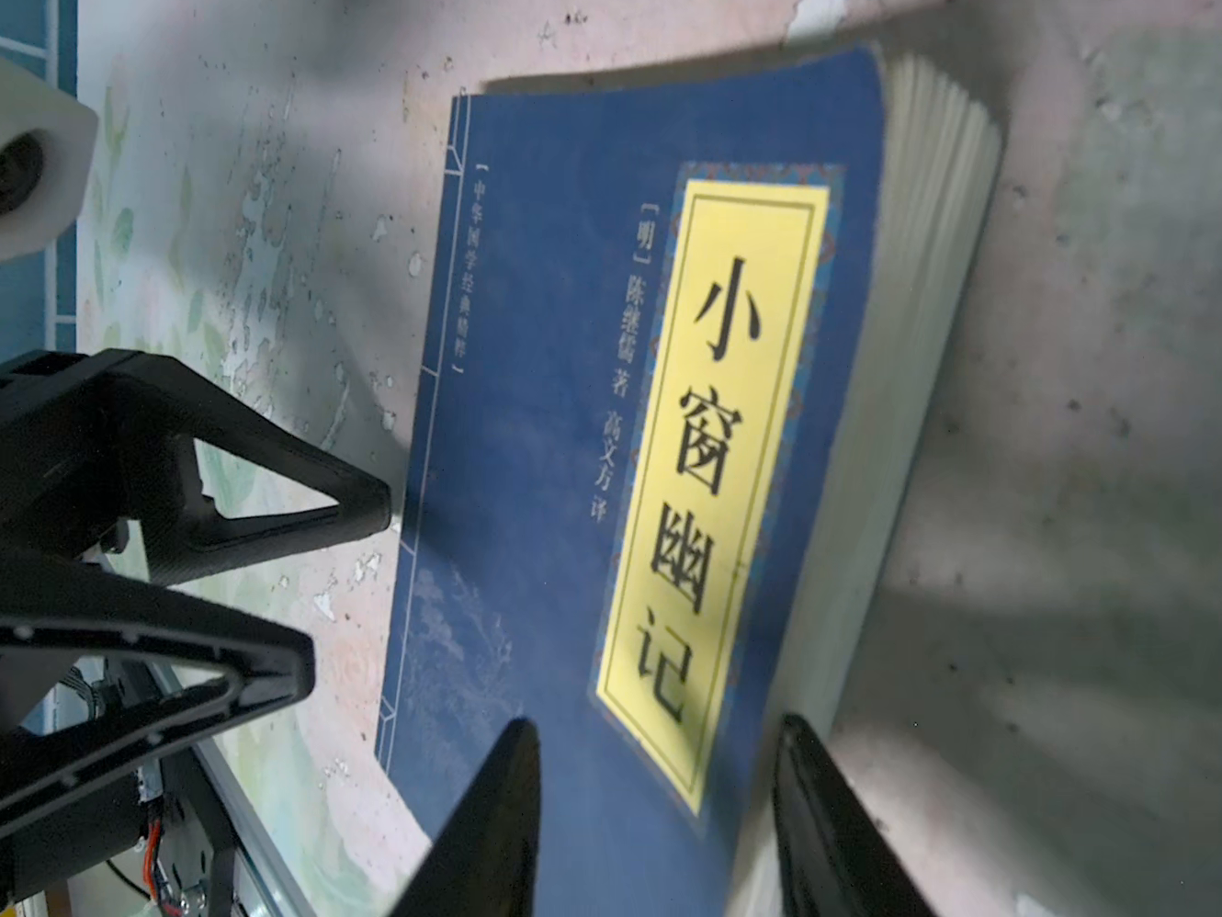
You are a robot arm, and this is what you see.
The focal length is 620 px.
**Question:** real length of the yellow title label? [mm] Return JSON.
**Answer:** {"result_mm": 87}

**Question:** Can you see whether the blue cover or the yellow title label is farther from the camera? Return JSON.
**Answer:** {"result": "blue cover"}

